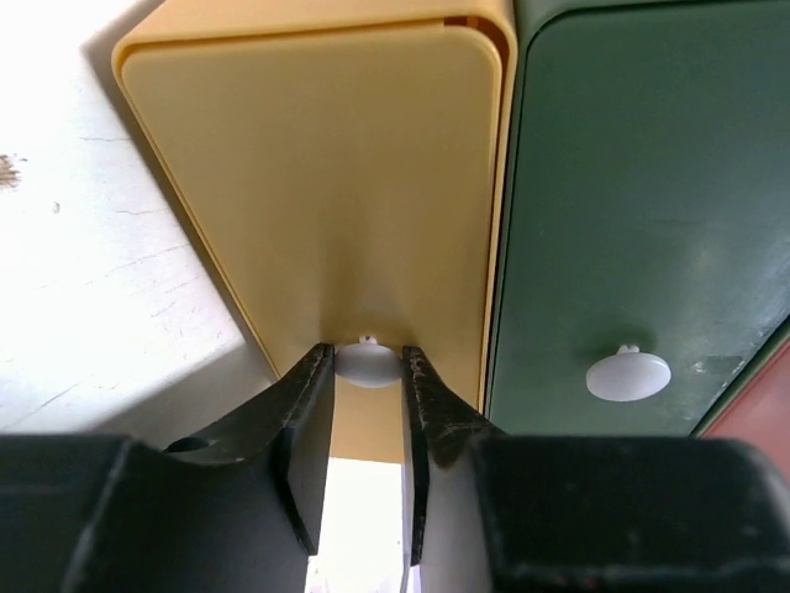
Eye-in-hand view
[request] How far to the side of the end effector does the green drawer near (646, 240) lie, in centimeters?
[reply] right: 6.1 cm
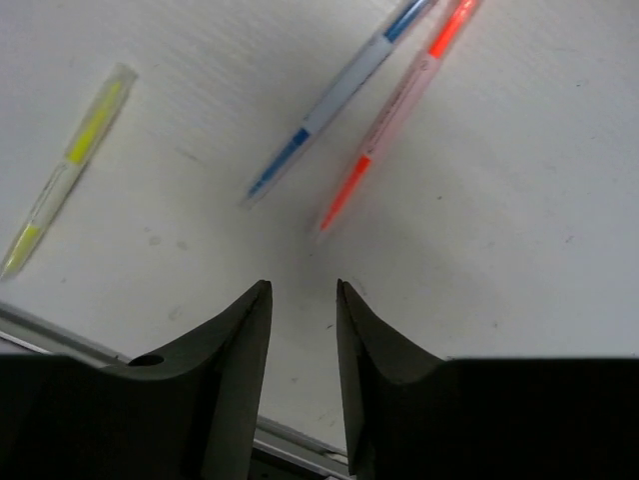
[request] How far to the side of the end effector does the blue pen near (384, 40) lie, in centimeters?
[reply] right: 3.2 cm
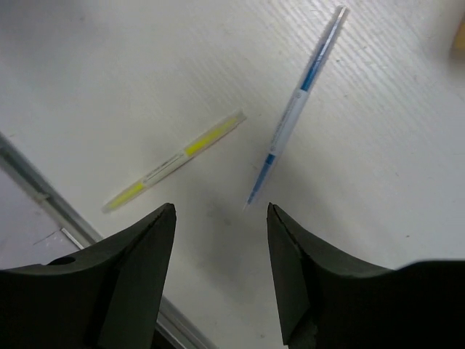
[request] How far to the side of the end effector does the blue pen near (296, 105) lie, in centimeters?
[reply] right: 5.0 cm
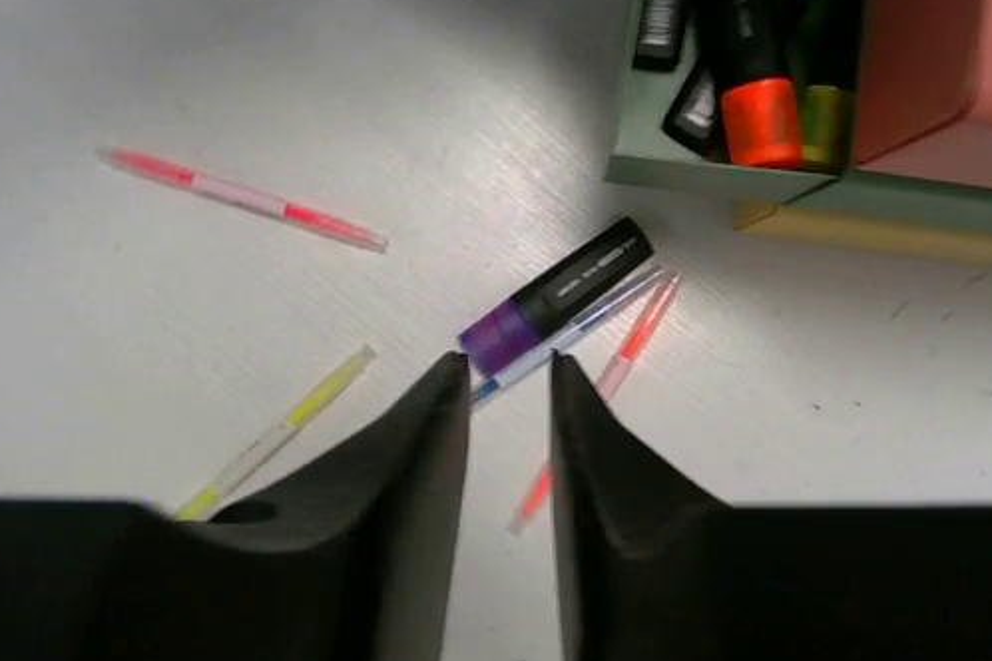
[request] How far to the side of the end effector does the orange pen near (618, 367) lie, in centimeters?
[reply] right: 4.3 cm
